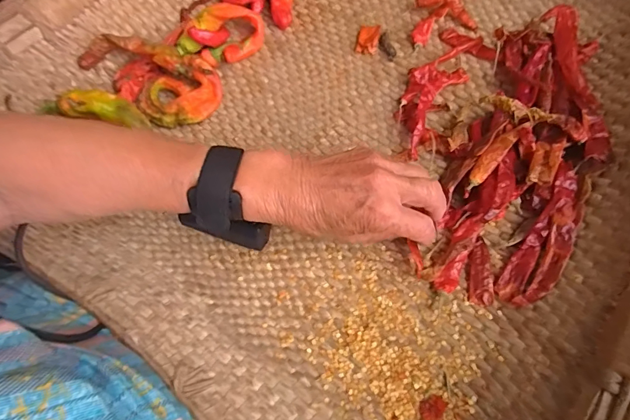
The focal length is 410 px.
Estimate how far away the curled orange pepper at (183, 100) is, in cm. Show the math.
Endpoints: (137, 107), (222, 90)
Real size ≈ 8.9 cm
Size in pixels = sqrt((222 - 137)^2 + (107 - 90)^2) = 87 px
Depth = focal length * real size / size in pixels = 410 * 8.9 / 87 = 41.9 cm
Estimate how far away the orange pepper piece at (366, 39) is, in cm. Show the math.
Endpoints: (367, 25), (367, 53)
Real size ≈ 3.1 cm
Size in pixels = 53 - 25 = 28 px
Depth = focal length * real size / size in pixels = 410 * 3.1 / 28 = 45.4 cm
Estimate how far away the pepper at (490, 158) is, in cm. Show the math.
Endpoints: (518, 126), (467, 189)
Real size ≈ 6.9 cm
Size in pixels = sqrt((518 - 467)^2 + (189 - 126)^2) = 81 px
Depth = focal length * real size / size in pixels = 410 * 6.9 / 81 = 34.9 cm
